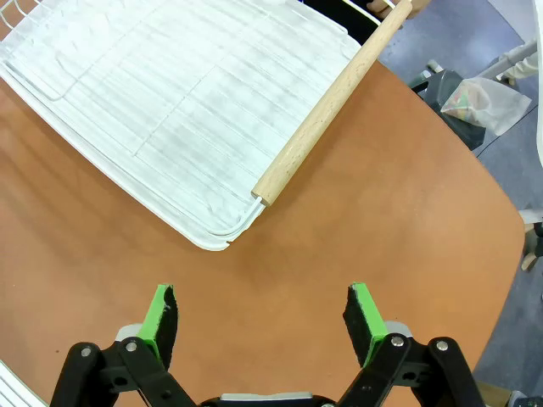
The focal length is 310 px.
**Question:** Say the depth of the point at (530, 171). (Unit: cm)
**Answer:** 126.9 centimeters

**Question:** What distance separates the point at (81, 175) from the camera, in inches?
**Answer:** 10.7 inches

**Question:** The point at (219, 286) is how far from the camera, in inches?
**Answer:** 11.2 inches

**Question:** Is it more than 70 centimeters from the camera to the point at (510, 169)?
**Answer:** Yes

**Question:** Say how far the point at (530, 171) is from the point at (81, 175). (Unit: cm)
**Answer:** 191.8 centimeters

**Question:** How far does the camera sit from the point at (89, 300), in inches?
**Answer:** 10.2 inches

